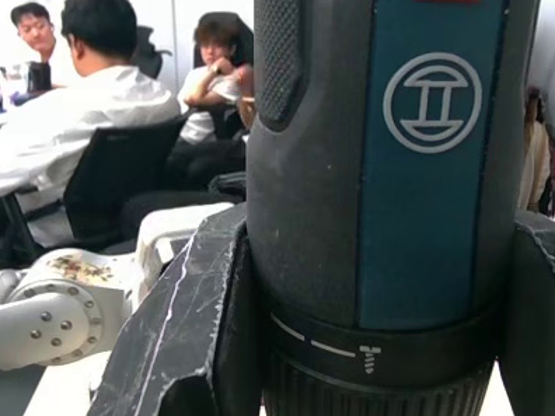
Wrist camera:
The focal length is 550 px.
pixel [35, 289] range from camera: 32.1 cm
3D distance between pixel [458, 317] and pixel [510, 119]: 2.7 cm
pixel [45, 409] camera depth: 45.4 cm
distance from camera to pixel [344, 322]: 7.2 cm
